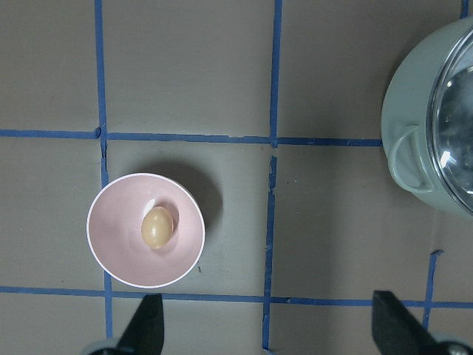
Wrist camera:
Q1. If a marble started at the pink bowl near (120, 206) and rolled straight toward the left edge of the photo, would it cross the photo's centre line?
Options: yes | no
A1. no

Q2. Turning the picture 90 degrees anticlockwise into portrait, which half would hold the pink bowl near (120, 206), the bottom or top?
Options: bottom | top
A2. bottom

